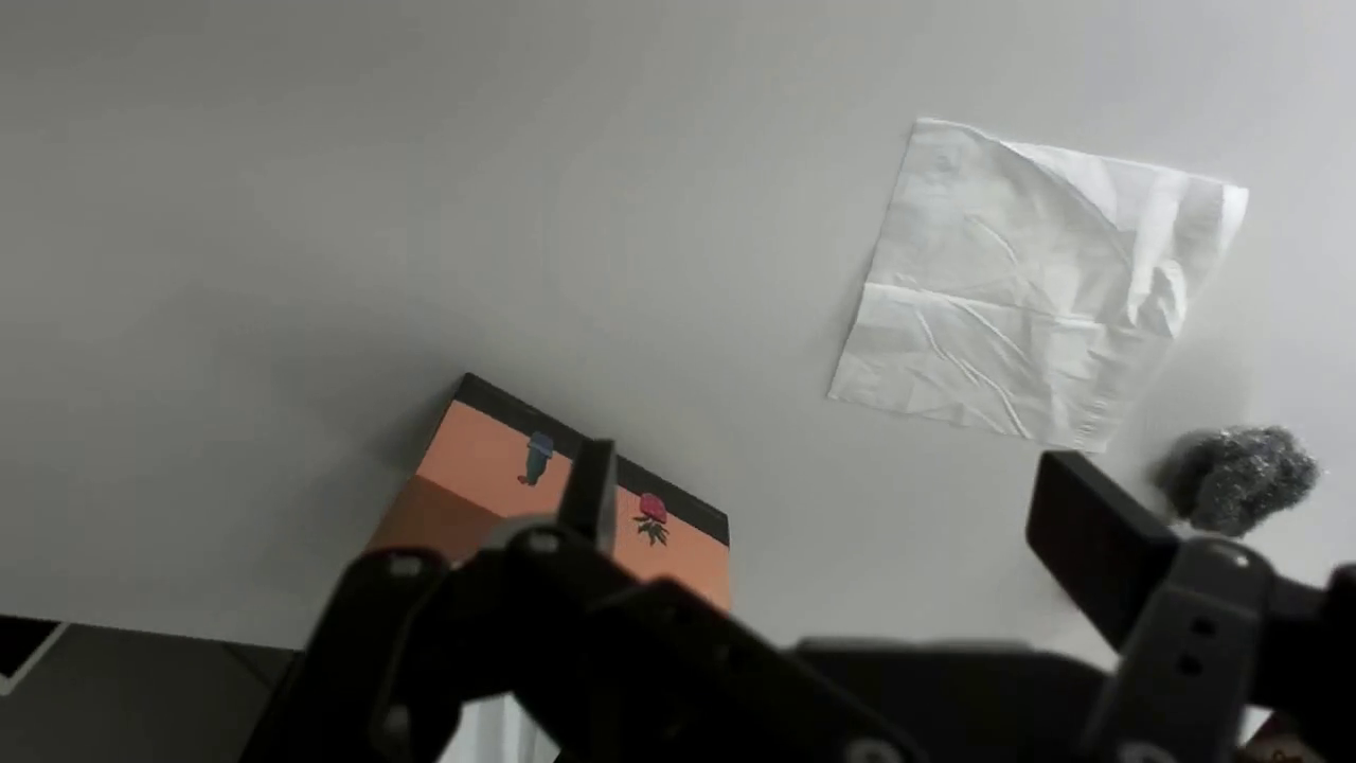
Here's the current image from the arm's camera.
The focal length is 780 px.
Q1. will need to grip the white tissue at (1052, 247), how wide is it
(1) 117.8 cm (2) 67.0 cm (3) 21.7 cm (4) 38.1 cm
A1. (3) 21.7 cm

Q2. the depth at the white tissue at (1052, 247)?
(1) 50.3 cm (2) 99.2 cm (3) 385.4 cm (4) 195.6 cm
A2. (1) 50.3 cm

